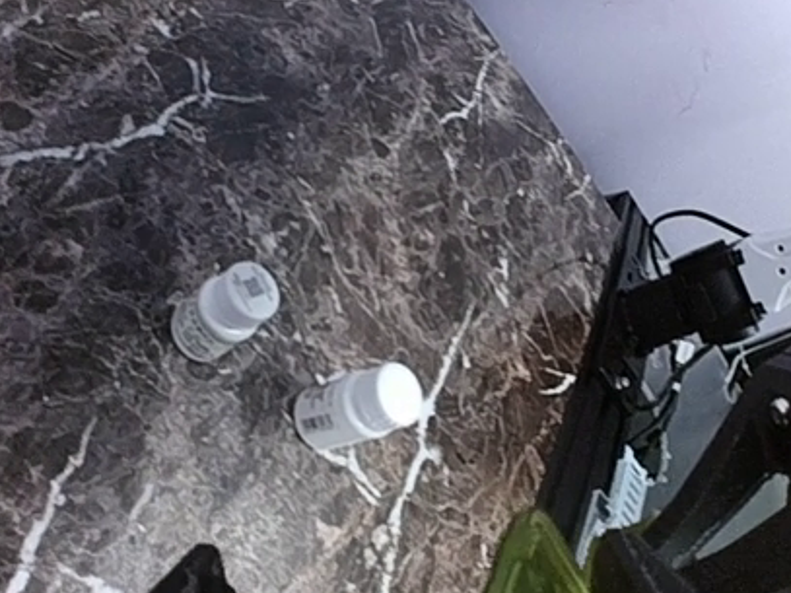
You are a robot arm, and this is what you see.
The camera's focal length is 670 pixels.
Q: Which way should the camera turn, left or right, for the small white bottle near [236, 300] to leave the frame before whatever is at the centre of the current view does?
A: right
Q: For the longest reach from an image edge to the small white bottle near [236, 300], should the arm enter from the right or left edge?
A: right
